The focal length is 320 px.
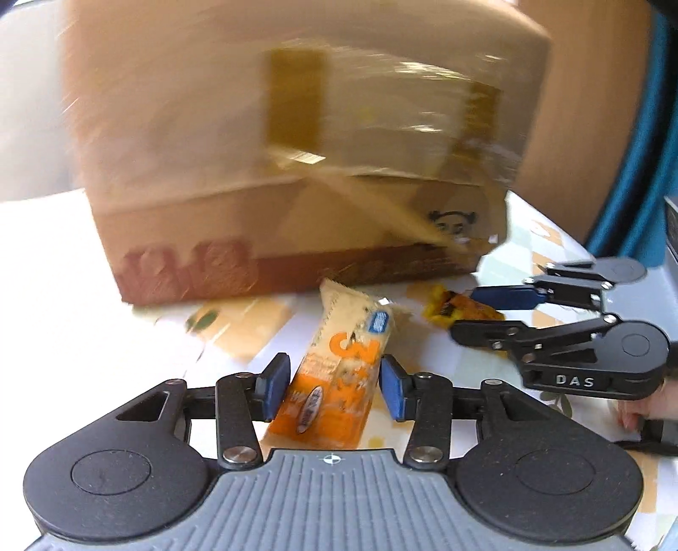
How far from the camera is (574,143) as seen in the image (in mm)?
452

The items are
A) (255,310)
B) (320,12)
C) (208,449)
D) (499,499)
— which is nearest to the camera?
(499,499)

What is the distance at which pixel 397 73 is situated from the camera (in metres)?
0.134

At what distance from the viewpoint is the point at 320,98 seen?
0.136m

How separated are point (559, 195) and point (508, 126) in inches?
20.01

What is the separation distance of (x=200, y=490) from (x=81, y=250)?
1.018ft

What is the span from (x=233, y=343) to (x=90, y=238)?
0.724 ft

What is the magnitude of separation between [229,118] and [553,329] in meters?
0.191

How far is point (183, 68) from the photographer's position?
0.106 metres

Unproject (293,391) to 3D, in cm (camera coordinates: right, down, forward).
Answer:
(-1.5, 4.3, 12.4)

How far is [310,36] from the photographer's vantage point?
0.112 m

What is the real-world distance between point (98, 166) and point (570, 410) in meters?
0.329

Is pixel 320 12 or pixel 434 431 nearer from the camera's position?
pixel 434 431

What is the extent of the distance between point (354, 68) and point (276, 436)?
166 millimetres

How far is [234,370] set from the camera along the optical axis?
0.180 metres

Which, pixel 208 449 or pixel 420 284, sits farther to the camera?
pixel 420 284

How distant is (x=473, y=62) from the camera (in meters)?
0.135

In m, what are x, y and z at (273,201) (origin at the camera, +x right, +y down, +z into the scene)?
(-0.033, -0.047, 0.176)

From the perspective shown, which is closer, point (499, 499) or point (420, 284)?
point (499, 499)

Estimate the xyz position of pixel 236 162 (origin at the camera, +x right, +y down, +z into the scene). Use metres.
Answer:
(-0.049, -0.063, 0.151)

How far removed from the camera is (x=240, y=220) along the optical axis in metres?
0.179

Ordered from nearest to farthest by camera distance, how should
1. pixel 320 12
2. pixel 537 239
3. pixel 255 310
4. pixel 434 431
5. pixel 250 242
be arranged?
pixel 434 431, pixel 320 12, pixel 250 242, pixel 255 310, pixel 537 239

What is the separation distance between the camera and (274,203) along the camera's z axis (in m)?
0.177
